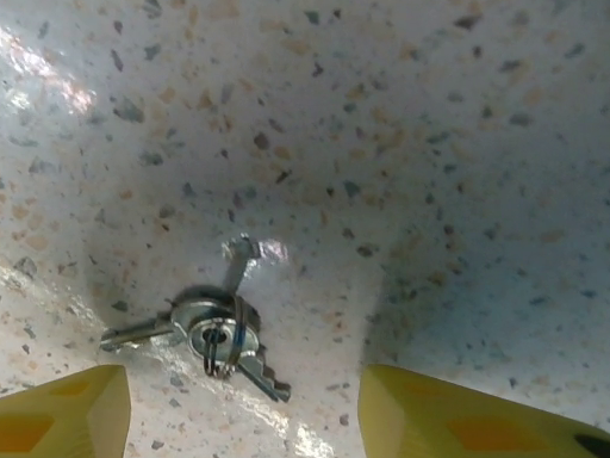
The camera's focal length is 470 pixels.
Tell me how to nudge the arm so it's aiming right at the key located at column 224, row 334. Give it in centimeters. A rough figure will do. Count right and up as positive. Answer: 0, 1
